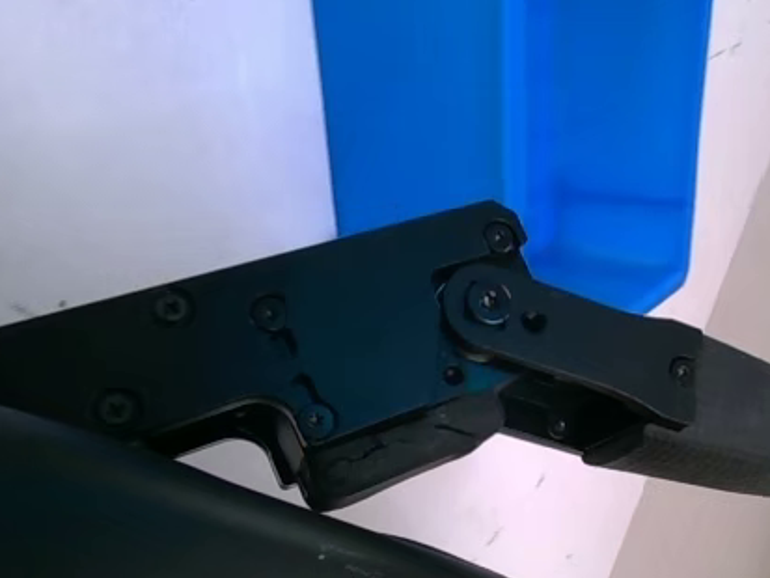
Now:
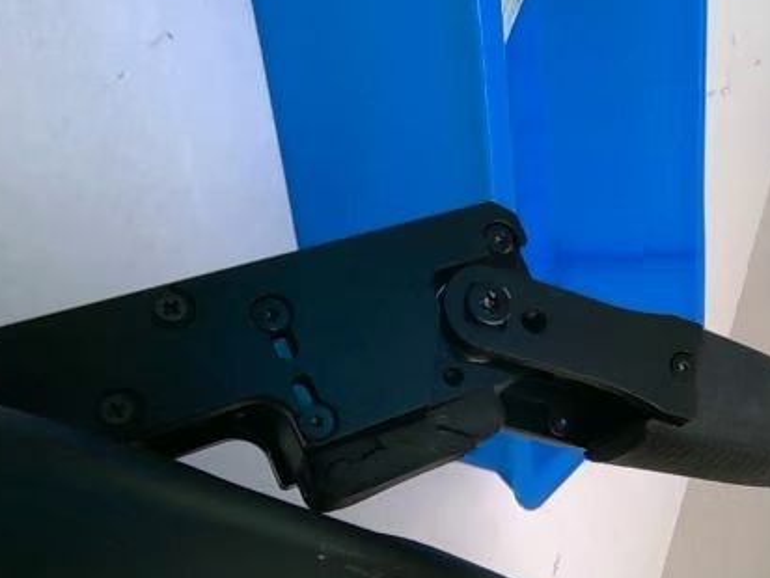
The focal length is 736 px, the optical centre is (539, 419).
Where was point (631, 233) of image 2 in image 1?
[625, 184]
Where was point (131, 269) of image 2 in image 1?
[183, 177]
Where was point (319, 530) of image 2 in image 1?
on the gripper
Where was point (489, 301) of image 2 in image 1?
on the gripper
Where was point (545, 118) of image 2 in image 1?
[555, 68]
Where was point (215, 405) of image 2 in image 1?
on the gripper
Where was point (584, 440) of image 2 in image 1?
on the gripper
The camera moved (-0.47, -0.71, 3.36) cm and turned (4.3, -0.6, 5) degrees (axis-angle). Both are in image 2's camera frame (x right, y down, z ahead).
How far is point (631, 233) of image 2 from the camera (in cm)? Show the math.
Match in image 1: (625, 184)
Lens distortion: small
Without the rotation = (625, 184) rotated by (-4.3, 0.6, -5) degrees = (613, 237)
Parallax in x = 613 − 631 = -18 px
Pixels from centre = 613 − 539 = 74 px
Depth = (focal length × move right − pixels from centre × move ahead) ÷ parallax = (736 × (-0.47) − 74 × 3.36) ÷ (-18) = (-345.92 − 248.64) ÷ (-18) = -594.56 ÷ (-18) = 33.0 cm
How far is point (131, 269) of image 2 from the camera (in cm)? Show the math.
Match in image 1: (183, 177)
Lens distortion: small
Without the rotation = (183, 177) rotated by (-4.3, 0.6, -5) degrees = (183, 268)
Parallax in x = 183 − 131 = 52 px
Pixels from centre = 183 − 539 = -356 px
Depth = (focal length × move right − pixels from centre × move ahead) ÷ parallax = (736 × (-0.47) − (-356) × 3.36) ÷ 52 = (-345.92 − (-1196.16)) ÷ 52 = 850.24 ÷ 52 = 16.4 cm
